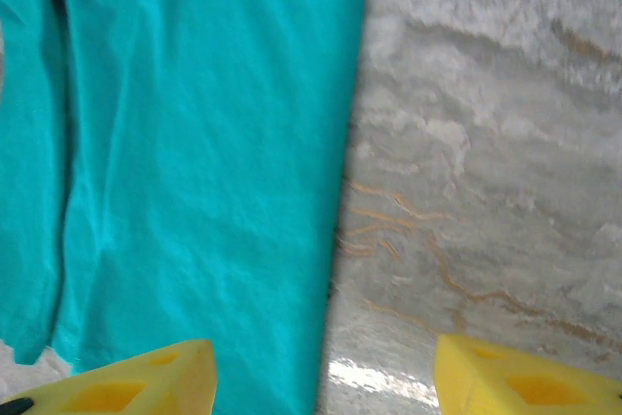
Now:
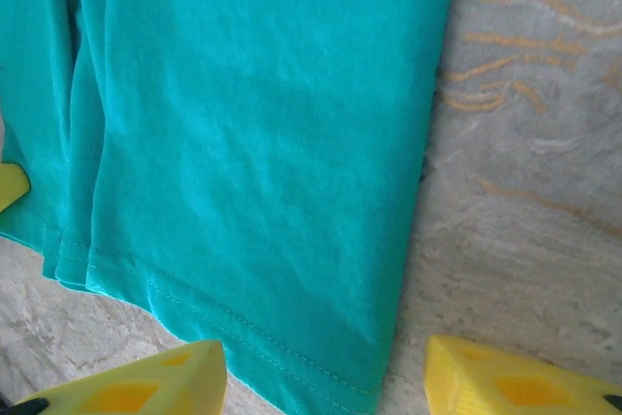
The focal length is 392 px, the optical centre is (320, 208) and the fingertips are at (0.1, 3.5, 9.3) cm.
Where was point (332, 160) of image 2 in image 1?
[269, 283]
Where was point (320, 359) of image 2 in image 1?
out of view
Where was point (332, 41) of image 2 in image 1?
[269, 206]
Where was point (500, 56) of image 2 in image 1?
[371, 223]
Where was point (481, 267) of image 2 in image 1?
[369, 358]
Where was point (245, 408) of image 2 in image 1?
out of view
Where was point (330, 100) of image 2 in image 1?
[268, 243]
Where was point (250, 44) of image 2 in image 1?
[215, 198]
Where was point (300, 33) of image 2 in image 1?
[248, 197]
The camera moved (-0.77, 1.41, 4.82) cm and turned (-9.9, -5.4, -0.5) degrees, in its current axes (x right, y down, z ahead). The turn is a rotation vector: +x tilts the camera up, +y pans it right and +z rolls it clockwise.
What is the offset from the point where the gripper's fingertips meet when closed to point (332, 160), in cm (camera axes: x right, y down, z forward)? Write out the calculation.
In image 1: (269, 283)
Lens distortion: small
Corrected for the turn = (269, 283) rotated by (9.9, 5.4, 0.5) degrees = (307, 214)
Disparity in y = 214 - 160 = 54 px
Pixels from centre = 214 - 208 = 6 px
Depth = (focal length × move down - pixels from centre × move ahead) / disparity = (392 × 1.41 - 6 × 4.82) / 54 = (552.72 - 28.92) / 54 = 523.8 / 54 = 9.7 cm
Right of the camera = (x - centre x) × depth / focal length = (332 - 320) × 9.7 / 392 = 0.3 cm
Down from the camera = (y - centre y) × depth / focal length = (160 - 208) × 9.7 / 392 = -1.2 cm
From the fingertips = (right, down, depth) - fingertips = (0.3, -1.2, 9.7) - (0.1, 3.5, 9.3) = (0.2, -4.7, 0.4) cm
Would the fingertips close on that exact spot? no
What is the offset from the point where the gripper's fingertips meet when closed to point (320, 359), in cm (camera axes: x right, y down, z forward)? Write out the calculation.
In image 1: out of view, so can't triangulate
Depth by eye ≈ 11.3 cm
Right of the camera = (x - centre x) × depth / focal length = (320 - 320) × 11.3 / 392 = 0.0 cm
Down from the camera = (y - centre y) × depth / focal length = (359 - 208) × 11.3 / 392 = 4.4 cm
From the fingertips = (right, down, depth) - fingertips = (0.0, 4.4, 11.3) - (0.1, 3.5, 9.3) = (-0.1, 0.9, 2.0) cm
Would the fingertips close on that exact spot? maybe
